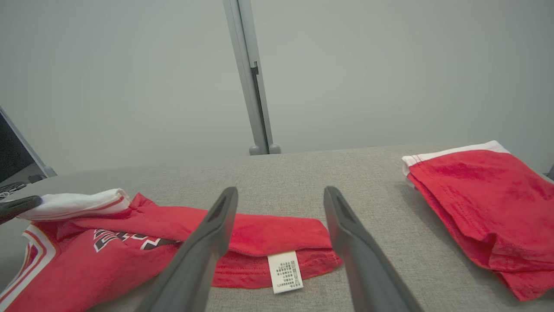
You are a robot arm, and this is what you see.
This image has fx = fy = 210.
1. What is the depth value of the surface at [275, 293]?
0.183 meters
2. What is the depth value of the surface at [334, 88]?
0.629 meters
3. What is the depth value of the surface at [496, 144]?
0.238 meters
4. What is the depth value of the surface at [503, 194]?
0.187 meters
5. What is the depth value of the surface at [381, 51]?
0.562 meters
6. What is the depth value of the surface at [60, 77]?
0.694 meters
